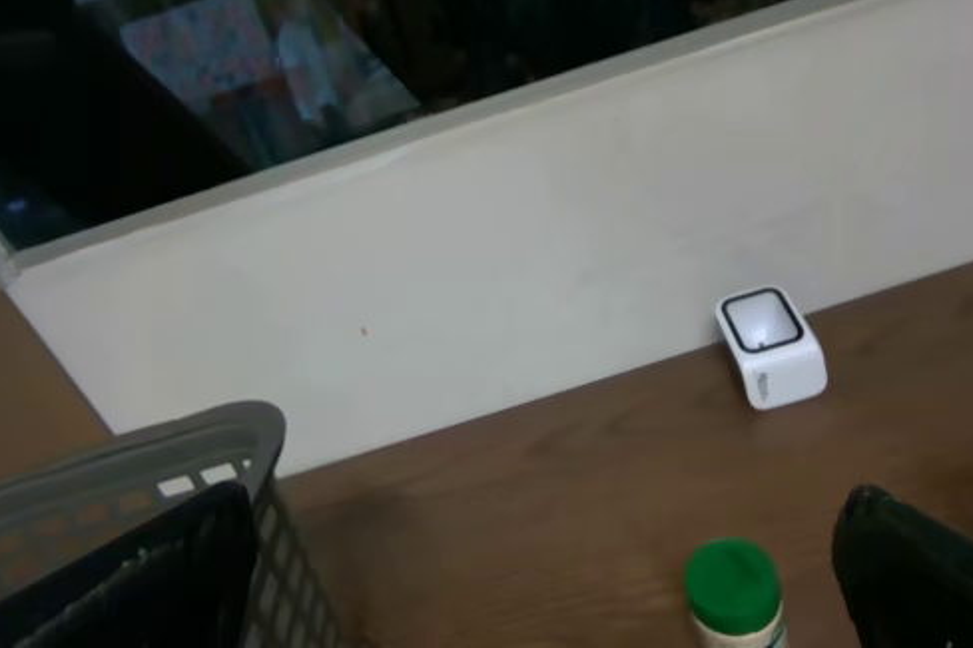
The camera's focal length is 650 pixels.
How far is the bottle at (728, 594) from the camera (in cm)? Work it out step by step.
Actual size ≈ 6.5 cm
Edges: (687, 599), (782, 589)
Size in the image = √((782 − 687)² + (599 − 589)²) = 96 px
Distance from the camera = focal length × actual size ÷ size in the image = 650 × 6.5 ÷ 96 = 44.0 cm
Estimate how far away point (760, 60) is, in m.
0.697
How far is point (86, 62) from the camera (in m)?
0.661
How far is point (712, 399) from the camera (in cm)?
74.6
